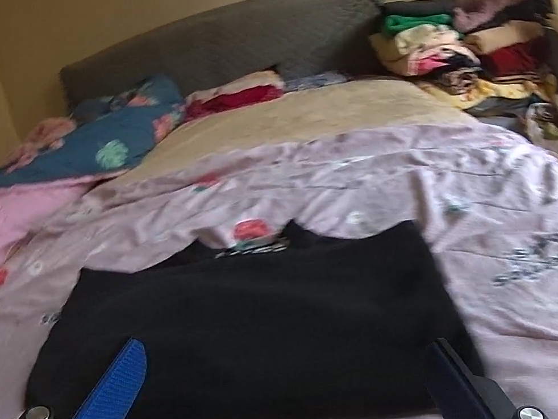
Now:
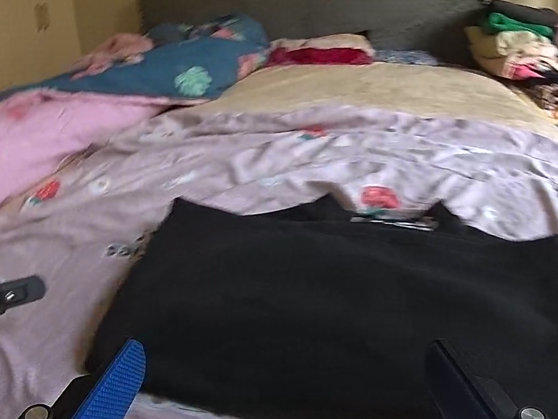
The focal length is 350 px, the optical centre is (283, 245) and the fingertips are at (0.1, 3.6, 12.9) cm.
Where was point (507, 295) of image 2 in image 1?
[343, 293]
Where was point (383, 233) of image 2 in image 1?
[238, 262]
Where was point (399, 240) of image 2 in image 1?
[251, 265]
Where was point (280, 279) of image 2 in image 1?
[148, 317]
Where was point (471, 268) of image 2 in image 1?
[312, 275]
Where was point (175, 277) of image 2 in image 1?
[79, 330]
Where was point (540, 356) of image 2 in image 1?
[366, 341]
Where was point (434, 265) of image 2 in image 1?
[278, 280]
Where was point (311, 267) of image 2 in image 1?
[172, 303]
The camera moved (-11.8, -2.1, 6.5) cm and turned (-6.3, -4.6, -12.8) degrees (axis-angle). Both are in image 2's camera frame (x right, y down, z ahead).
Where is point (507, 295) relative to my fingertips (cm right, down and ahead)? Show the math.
Match in image 1: (343, 293)
Lens distortion: too large to triangulate
Depth by eye ≈ 25.3 cm
Right of the camera ≈ 19.1 cm
Down from the camera ≈ 4.3 cm
From the fingertips = (right, down, depth) − fingertips = (19.1, 4.3, 25.3) − (0.1, 3.6, 12.9) = (19.0, 0.7, 12.4) cm
Between the fingers? no
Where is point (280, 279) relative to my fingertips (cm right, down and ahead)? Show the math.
Match in image 1: (148, 317)
Lens distortion: too large to triangulate
Depth by eye ≈ 28.7 cm
Right of the camera = (x − centre x) × depth / focal length = (280 − 283) × 28.7 / 350 = -0.2 cm
Down from the camera = (y − centre y) × depth / focal length = (279 − 245) × 28.7 / 350 = 2.8 cm
From the fingertips = (right, down, depth) − fingertips = (-0.2, 2.8, 28.7) − (0.1, 3.6, 12.9) = (-0.3, -0.8, 15.8) cm
Between the fingers? no
